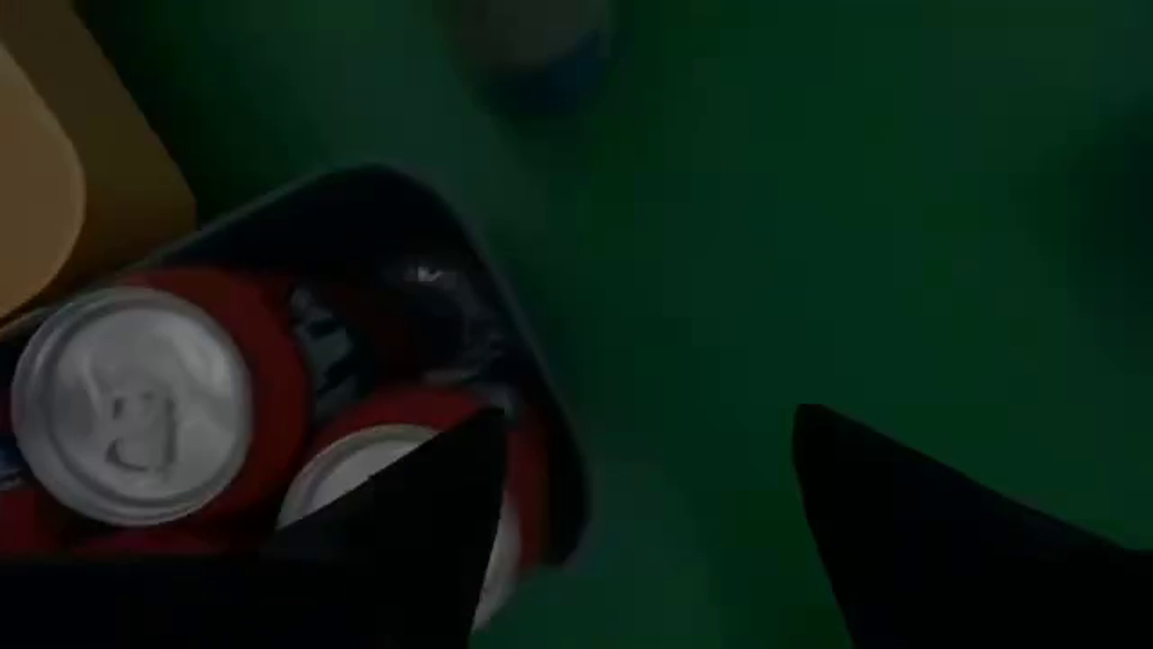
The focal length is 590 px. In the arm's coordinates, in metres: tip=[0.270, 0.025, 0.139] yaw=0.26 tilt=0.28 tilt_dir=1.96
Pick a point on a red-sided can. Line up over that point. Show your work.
Red-sided can: pixel (393, 422)
Spot straight below the gripper: (613, 339)
Offset right in the image ≈ -0.056 m
Offset up in the image ≈ -0.008 m
Image right, in the arm's axes = (cos(yaw), sin(yaw)) = (cos(0.26), sin(0.26)) = (0.966, 0.257)
Image up, in the arm's axes = (-sin(yaw), cos(yaw)) = (-0.257, 0.966)
Move = offset right · image right + offset up · image up = -0.056 · (0.966, 0.257) + (-0.008) · (-0.257, 0.966) = (-0.052, -0.022) m
Goal = tip + move = (0.270, 0.025) + (-0.052, -0.022) = (0.218, 0.003) m
Length of the move = √((-0.052)² + (-0.022)²) = 0.056 m
Lined up already (within 0.02 m)? 0.056 ≥ 0.02, so no
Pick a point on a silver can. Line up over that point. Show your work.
Silver can: pixel (130, 384)
Spot straight below the gripper: (613, 339)
Offset right in the image ≈ -0.118 m
Offset up in the image ≈ 0.001 m
Image right, in the arm's axes = (cos(yaw), sin(yaw)) = (cos(0.26), sin(0.26)) = (0.966, 0.257)
Image up, in the arm's axes = (-sin(yaw), cos(yaw)) = (-0.257, 0.966)
Move = offset right · image right + offset up · image up = -0.118 · (0.966, 0.257) + 0.001 · (-0.257, 0.966) = (-0.114, -0.029) m
Goal = tip + move = (0.270, 0.025) + (-0.114, -0.029) = (0.156, -0.004) m
Length of the move = √((-0.114)² + (-0.029)²) = 0.118 m
Lined up already (within 0.02 m)? 0.118 ≥ 0.02, so no
